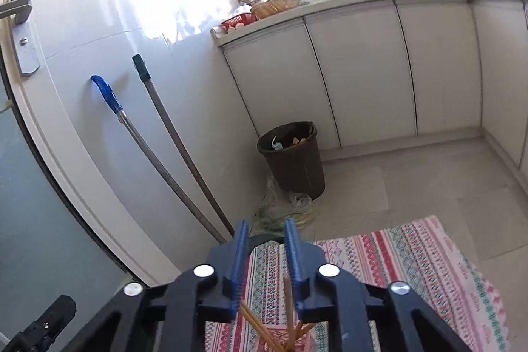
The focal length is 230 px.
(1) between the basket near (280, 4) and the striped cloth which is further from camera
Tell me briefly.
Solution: My answer is the basket.
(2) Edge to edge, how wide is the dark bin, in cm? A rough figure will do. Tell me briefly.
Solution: I'd put it at 22 cm.
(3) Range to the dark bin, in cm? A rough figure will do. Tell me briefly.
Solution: It's roughly 93 cm from the lens.
